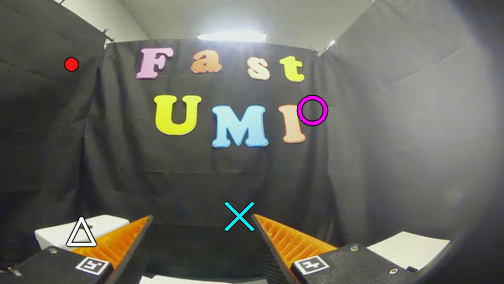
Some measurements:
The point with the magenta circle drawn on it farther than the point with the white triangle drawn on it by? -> 1.11 m
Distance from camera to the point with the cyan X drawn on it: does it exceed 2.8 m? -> no
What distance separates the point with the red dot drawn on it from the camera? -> 0.84 m
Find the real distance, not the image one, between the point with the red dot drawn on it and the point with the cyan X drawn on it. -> 1.74 m
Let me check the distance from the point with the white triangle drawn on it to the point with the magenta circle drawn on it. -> 1.59 m
